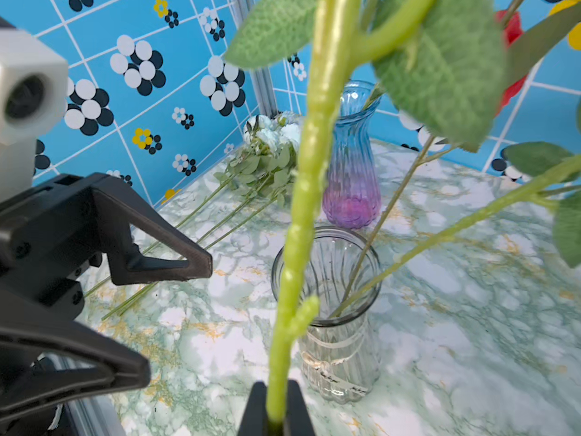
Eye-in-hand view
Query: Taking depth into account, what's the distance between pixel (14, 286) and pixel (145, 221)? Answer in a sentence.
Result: Going straight from pixel (14, 286) to pixel (145, 221) covers 2.6 inches.
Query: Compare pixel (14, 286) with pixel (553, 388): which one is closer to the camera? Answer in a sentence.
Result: Between pixel (14, 286) and pixel (553, 388), the one more in the foreground is pixel (14, 286).
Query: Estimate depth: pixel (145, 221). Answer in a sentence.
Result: In camera coordinates, pixel (145, 221) has a depth of 6.6 inches.
